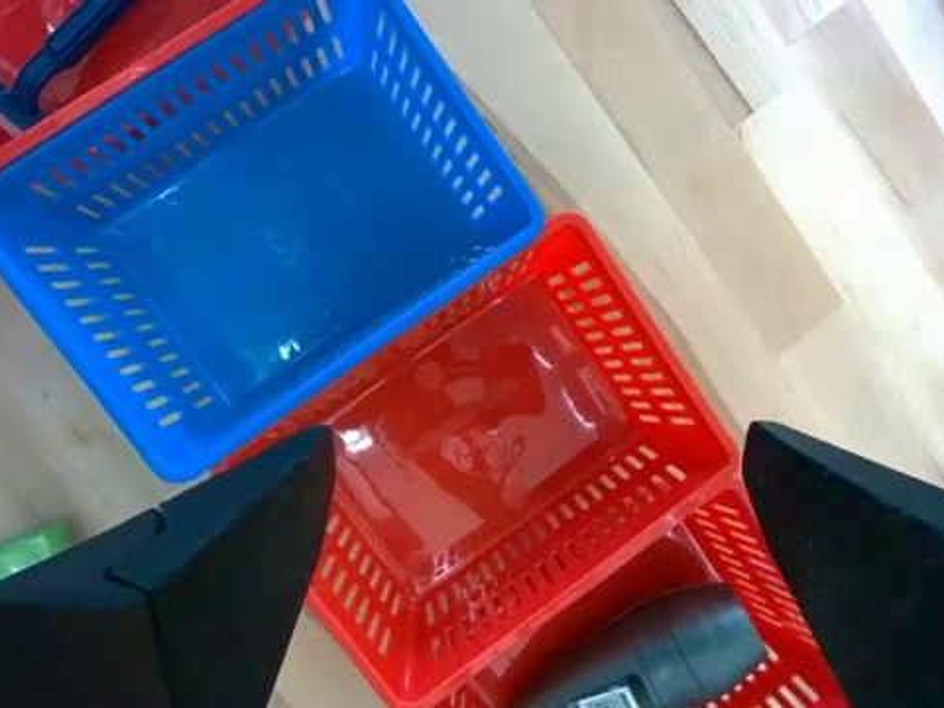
Fingertips to the blue basket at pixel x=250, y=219, what's the distance, in millimetres?
Answer: 198 mm.
